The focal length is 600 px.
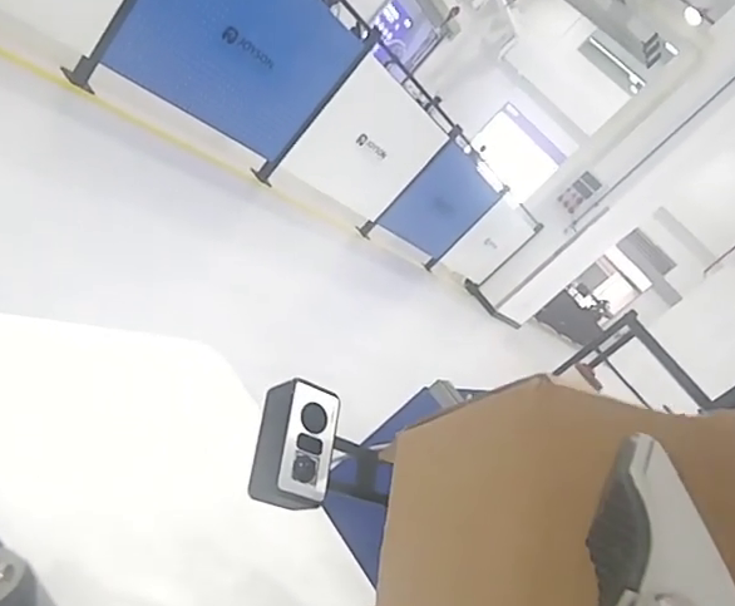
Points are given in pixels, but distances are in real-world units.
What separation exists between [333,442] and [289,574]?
0.968 ft

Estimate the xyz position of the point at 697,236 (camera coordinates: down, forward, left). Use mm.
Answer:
(-729, 7101, -3697)

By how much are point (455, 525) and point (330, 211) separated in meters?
4.90

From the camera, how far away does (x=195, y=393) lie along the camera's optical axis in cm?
67.1

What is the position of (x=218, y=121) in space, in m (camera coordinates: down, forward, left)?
(-1.075, 3.766, 0.890)

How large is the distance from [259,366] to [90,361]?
73.53 inches

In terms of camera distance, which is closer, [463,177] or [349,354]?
[349,354]

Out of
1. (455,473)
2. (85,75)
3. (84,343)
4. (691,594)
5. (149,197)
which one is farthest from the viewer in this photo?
(85,75)

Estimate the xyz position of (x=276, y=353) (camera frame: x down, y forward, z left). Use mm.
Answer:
(217, 2630, 397)

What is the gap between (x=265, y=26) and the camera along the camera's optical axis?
11.592ft

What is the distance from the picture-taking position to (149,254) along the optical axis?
2.44 m

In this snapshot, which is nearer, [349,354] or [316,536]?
[316,536]

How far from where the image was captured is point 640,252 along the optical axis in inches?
284.49

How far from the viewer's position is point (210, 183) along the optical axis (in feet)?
11.64

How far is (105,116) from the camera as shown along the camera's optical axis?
124.45 inches

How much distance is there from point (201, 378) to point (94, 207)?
1964 millimetres

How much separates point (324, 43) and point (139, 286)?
7.295 ft

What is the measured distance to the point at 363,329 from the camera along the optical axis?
3686 millimetres

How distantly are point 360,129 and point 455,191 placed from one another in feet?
4.32

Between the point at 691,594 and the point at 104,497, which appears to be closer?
the point at 691,594

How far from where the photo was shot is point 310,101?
403.4 cm

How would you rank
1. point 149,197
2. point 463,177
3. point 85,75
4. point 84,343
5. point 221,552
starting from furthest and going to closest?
point 463,177, point 85,75, point 149,197, point 84,343, point 221,552

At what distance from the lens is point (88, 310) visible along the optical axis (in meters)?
1.87
